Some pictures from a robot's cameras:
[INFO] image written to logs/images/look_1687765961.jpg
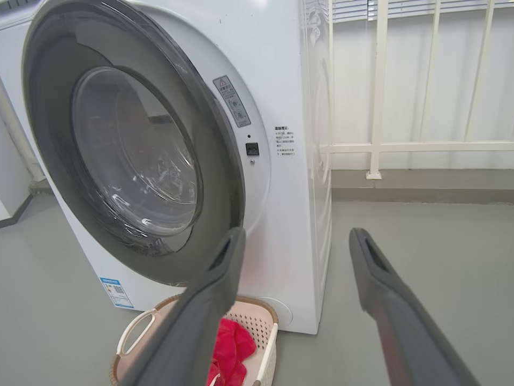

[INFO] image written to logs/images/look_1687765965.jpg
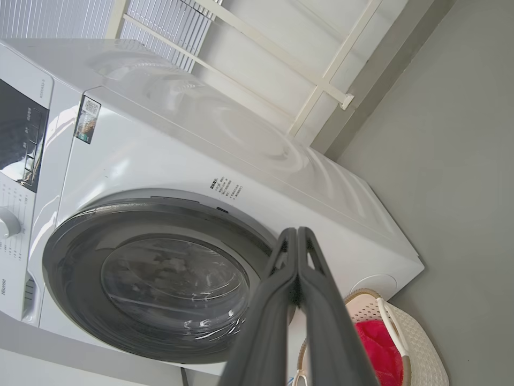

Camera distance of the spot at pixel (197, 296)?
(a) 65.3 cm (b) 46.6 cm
a
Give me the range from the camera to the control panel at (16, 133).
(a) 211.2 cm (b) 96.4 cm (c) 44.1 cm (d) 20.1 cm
c
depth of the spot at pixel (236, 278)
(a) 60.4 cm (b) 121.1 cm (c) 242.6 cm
a
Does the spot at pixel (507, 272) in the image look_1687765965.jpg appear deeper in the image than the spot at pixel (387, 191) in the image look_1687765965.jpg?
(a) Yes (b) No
b
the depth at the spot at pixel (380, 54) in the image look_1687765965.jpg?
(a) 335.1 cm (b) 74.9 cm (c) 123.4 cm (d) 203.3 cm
c
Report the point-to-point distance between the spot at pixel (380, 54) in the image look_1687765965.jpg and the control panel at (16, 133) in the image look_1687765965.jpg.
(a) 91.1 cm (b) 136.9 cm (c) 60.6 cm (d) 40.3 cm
b
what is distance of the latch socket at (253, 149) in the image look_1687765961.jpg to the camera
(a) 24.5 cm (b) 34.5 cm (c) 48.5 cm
c
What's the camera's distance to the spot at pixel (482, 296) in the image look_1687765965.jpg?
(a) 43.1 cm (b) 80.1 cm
a
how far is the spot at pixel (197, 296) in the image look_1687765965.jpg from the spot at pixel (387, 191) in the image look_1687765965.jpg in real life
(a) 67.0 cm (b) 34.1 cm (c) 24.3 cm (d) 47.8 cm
a
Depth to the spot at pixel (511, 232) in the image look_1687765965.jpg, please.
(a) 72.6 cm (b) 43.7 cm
b
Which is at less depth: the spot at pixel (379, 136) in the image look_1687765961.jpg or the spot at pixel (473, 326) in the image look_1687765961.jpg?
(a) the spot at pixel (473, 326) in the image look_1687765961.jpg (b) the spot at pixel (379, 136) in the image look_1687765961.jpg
a
